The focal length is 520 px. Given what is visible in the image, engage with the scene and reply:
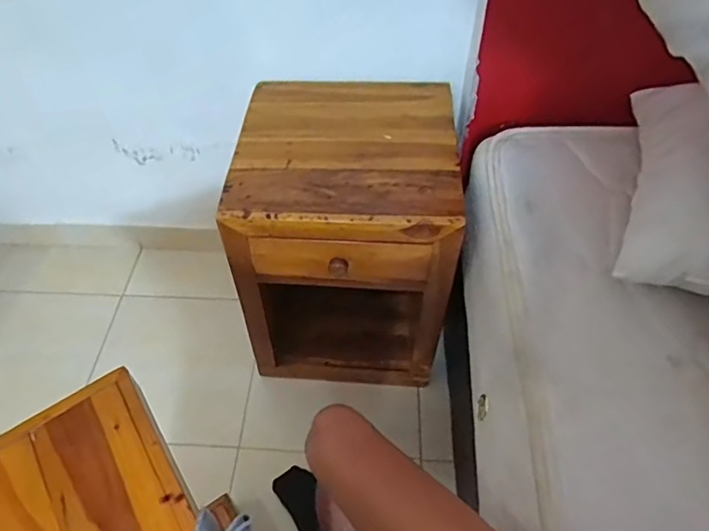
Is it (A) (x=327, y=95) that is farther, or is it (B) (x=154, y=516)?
(A) (x=327, y=95)

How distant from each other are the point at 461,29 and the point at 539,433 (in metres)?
0.895

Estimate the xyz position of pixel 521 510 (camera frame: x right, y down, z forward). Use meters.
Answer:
(0.199, 0.292, 0.626)

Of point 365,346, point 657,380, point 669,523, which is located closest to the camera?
point 669,523

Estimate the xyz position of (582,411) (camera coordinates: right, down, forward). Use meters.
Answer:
(0.277, 0.178, 0.643)

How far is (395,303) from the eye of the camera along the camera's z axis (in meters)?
1.339

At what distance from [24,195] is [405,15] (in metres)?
1.157

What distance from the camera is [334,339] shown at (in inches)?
52.54

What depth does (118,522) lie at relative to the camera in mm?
485

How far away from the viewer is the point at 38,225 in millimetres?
1538

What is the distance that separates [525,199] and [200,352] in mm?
843

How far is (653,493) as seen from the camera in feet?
1.885

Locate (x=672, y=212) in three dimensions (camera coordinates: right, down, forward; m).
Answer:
(0.377, -0.063, 0.631)

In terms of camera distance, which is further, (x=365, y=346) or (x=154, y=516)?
(x=365, y=346)

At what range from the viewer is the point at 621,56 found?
0.947 meters

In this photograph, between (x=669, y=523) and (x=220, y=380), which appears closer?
(x=669, y=523)

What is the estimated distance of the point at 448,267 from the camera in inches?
36.04

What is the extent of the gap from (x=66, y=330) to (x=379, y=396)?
2.901ft

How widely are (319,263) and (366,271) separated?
8.5cm

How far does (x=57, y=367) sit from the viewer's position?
52.69 inches

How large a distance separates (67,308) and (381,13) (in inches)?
45.25

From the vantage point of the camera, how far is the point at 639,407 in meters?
0.629

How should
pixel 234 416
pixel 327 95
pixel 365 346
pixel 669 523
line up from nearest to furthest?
pixel 669 523 < pixel 327 95 < pixel 234 416 < pixel 365 346
